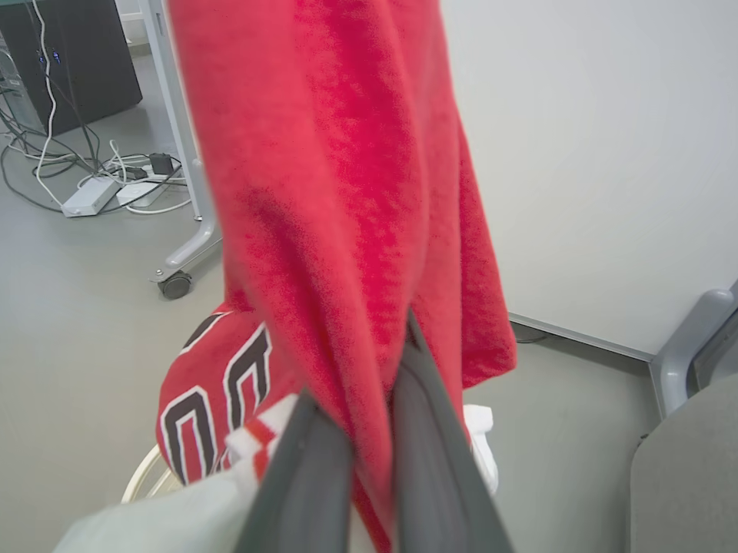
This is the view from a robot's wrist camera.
Question: is the dark computer case located at (58, 62) nearer to camera compared to the spot at pixel (513, 98)
Yes or no?
Answer: no

Question: What depth does the camera see the spot at pixel (45, 127) at?
Answer: 1382 mm

Question: What's the distance from my viewpoint to the spot at pixel (626, 116)?
Answer: 441 mm

Question: Length of the straight line joining the dark computer case located at (58, 62) and the spot at pixel (679, 187)?
Answer: 1901 mm

